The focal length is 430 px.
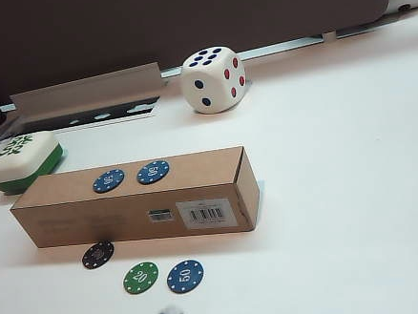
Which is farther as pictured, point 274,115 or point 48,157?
point 48,157

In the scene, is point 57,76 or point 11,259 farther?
point 57,76

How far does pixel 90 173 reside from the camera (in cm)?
54.0

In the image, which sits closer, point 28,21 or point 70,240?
point 70,240

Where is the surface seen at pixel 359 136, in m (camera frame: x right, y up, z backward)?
(0.184, 0.025, -0.532)

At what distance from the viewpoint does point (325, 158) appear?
521 mm

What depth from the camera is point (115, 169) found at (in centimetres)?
53.0

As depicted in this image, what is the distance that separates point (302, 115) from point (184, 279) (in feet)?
0.97

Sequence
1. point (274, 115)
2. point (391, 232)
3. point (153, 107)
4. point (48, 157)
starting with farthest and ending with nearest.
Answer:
1. point (153, 107)
2. point (48, 157)
3. point (274, 115)
4. point (391, 232)

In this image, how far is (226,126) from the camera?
2.164 ft

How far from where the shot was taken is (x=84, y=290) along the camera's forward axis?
18.86 inches

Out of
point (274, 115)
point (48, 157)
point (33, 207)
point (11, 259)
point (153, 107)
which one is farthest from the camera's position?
point (153, 107)

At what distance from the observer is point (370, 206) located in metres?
0.44

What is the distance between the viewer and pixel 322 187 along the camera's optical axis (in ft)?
1.59

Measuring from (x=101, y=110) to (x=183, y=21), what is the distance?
243 millimetres

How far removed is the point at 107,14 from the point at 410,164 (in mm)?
611

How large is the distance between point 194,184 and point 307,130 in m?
0.21

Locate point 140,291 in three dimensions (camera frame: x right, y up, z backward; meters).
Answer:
(-0.071, -0.137, -0.448)

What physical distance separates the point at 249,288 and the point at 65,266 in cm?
23.7

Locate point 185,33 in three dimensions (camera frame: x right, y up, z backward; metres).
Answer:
(-0.044, 0.234, -0.818)

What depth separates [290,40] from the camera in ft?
2.58

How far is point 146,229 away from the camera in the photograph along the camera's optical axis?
19.72 inches

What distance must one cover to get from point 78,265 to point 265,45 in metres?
0.51
